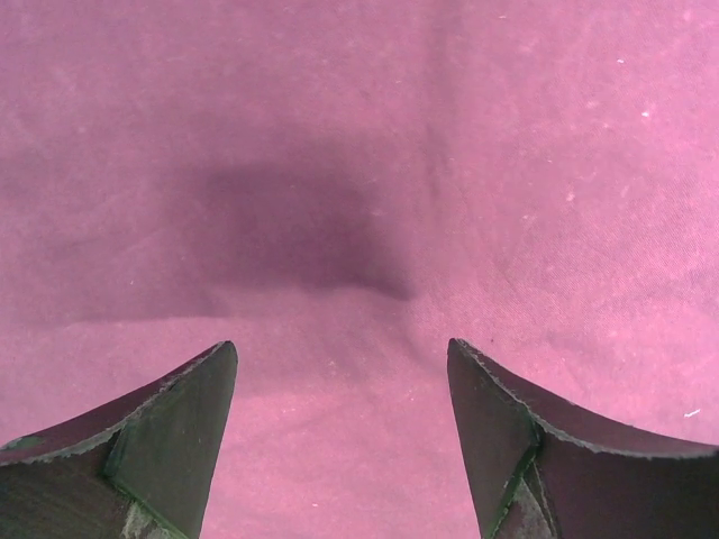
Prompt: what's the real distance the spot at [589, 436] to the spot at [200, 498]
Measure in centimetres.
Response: 9.7 cm

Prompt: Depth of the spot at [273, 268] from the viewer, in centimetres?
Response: 15.6 cm

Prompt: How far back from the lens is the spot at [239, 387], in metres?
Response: 0.181 m

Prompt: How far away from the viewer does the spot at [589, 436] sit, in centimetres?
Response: 7.1 cm

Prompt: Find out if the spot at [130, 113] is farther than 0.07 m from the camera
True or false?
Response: true

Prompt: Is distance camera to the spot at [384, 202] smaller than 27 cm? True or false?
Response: true

